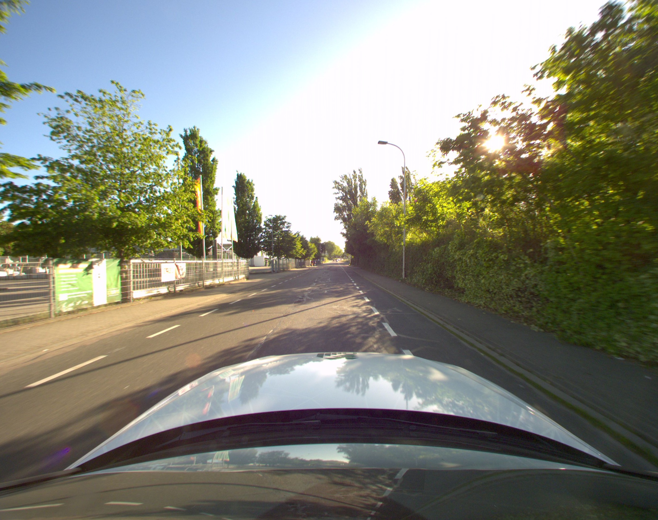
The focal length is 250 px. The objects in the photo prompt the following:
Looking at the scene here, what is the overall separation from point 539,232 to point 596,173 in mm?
2130

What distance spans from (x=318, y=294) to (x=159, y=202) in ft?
26.2

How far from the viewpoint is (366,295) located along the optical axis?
10.4 m

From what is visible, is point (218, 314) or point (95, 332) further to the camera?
point (218, 314)

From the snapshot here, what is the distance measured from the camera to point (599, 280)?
4.26m

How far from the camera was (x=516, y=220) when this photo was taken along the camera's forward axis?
594 centimetres

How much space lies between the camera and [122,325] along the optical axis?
20.5ft

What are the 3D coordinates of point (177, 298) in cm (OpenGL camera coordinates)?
(-663, -168, -1042)

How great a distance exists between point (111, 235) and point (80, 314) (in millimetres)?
2992

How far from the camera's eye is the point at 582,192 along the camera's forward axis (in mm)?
4018

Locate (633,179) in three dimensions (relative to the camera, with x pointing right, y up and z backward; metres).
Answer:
(4.12, 1.06, -3.38)

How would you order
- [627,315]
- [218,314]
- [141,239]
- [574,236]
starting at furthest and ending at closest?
[141,239] → [218,314] → [574,236] → [627,315]

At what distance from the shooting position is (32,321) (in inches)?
268

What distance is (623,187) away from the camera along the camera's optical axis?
3.74 metres

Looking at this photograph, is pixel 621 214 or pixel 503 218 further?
pixel 503 218

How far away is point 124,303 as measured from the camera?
8.75m

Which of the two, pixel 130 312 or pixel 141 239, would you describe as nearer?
pixel 130 312

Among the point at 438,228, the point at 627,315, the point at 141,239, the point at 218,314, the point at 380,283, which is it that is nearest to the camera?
the point at 627,315

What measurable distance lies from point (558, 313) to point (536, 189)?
7.97 feet

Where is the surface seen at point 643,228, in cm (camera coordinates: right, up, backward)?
(447, 43, -355)

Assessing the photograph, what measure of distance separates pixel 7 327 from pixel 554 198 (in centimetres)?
1280

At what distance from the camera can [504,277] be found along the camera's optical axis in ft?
21.3

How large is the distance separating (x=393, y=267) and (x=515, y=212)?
13627 mm
